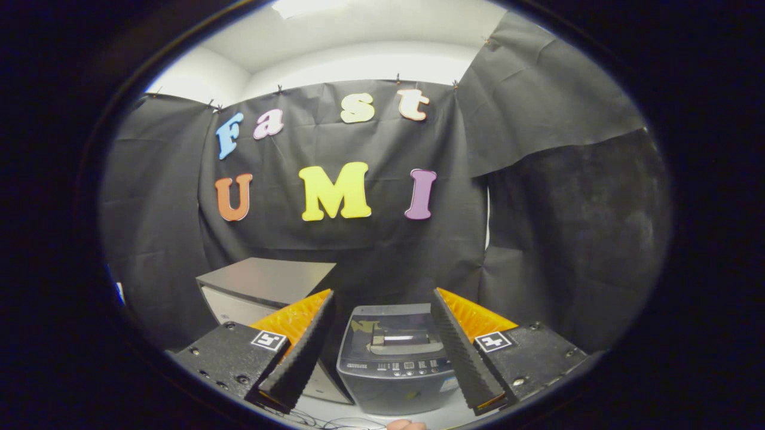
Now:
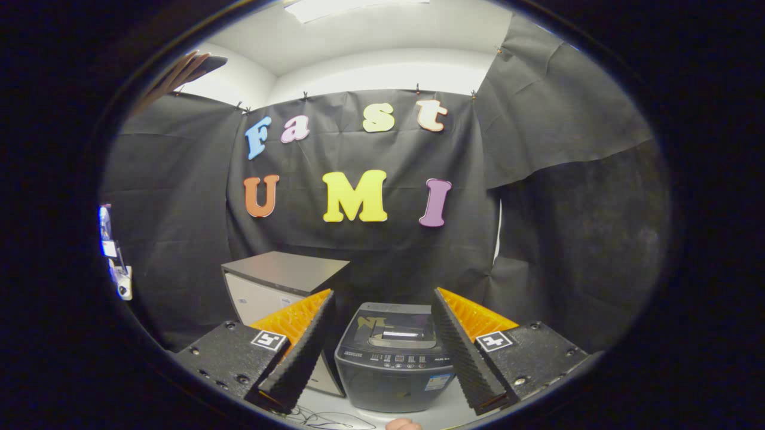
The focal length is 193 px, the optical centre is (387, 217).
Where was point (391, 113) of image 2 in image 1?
[370, 103]
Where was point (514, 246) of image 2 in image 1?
[505, 235]
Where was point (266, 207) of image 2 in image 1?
[240, 209]
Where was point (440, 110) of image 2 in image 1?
[422, 99]
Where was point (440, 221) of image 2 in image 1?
[426, 213]
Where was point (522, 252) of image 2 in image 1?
[514, 240]
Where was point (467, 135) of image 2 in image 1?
[449, 124]
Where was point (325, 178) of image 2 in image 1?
[302, 173]
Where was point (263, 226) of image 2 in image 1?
[239, 230]
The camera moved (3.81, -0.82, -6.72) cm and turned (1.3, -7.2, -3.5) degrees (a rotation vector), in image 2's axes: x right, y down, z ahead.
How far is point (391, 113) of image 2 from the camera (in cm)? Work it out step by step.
Match in image 1: (370, 103)
Lens distortion: too large to triangulate
Depth by eye: about 99.5 cm
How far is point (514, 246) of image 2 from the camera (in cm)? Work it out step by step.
Match in image 1: (505, 235)
Lens distortion: too large to triangulate
Depth by eye: about 77.1 cm
